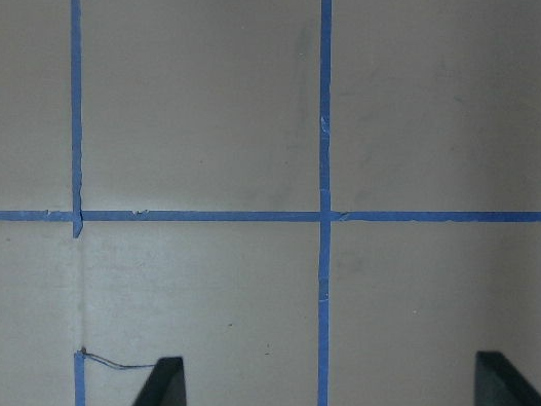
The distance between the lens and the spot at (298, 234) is 47.4cm.
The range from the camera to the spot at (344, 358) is 48.2cm.
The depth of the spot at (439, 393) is 48.0cm.
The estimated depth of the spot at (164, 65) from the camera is 46.6cm.
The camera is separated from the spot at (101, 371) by 49.5cm.
